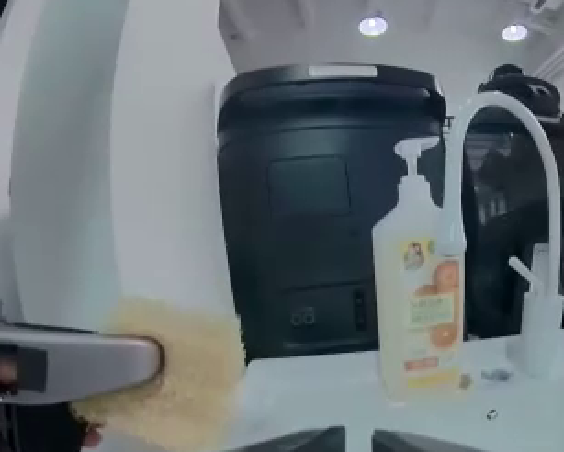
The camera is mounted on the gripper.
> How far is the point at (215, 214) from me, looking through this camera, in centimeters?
49.0
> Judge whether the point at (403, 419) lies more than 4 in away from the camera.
yep
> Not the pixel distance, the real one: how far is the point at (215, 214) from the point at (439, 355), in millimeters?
406
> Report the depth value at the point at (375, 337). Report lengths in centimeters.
49.6
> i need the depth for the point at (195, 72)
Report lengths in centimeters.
46.1
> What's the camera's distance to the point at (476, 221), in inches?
25.6
